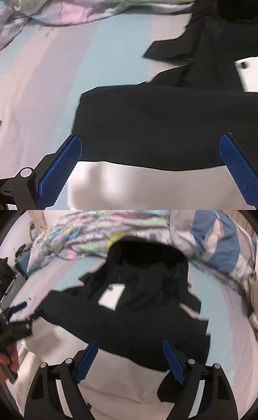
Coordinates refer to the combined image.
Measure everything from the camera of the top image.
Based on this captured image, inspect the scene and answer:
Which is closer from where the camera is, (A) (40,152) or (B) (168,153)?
(B) (168,153)

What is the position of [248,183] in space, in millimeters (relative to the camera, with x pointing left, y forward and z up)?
(-60, 67, -43)

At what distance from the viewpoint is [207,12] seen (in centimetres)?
28.1

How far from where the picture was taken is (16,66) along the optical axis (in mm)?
437

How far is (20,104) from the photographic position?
1.084ft

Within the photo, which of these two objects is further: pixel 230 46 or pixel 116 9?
pixel 116 9

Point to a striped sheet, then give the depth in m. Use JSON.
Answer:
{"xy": [44, 85], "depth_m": 0.345}

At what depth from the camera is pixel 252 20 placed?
290mm

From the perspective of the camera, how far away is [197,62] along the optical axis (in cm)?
24.2

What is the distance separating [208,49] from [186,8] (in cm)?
18.1

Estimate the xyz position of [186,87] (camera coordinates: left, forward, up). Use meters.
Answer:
(-0.079, 0.229, 0.024)

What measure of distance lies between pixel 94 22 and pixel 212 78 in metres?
0.366

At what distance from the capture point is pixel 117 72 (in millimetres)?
308

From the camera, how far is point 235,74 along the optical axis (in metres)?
0.225

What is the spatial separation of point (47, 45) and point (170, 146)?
0.451 meters

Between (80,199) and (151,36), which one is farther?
(151,36)

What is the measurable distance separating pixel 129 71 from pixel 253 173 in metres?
0.263

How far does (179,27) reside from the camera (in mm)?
345
